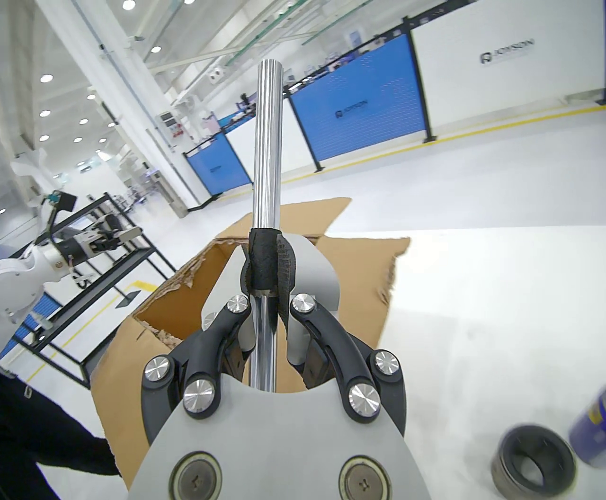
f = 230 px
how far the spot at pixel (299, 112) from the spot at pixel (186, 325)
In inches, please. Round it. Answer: 123
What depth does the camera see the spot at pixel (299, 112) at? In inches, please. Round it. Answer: 115
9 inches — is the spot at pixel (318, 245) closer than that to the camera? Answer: no
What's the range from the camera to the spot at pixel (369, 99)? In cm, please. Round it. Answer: 246
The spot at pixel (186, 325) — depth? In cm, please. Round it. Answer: 47
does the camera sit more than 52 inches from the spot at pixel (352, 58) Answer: yes
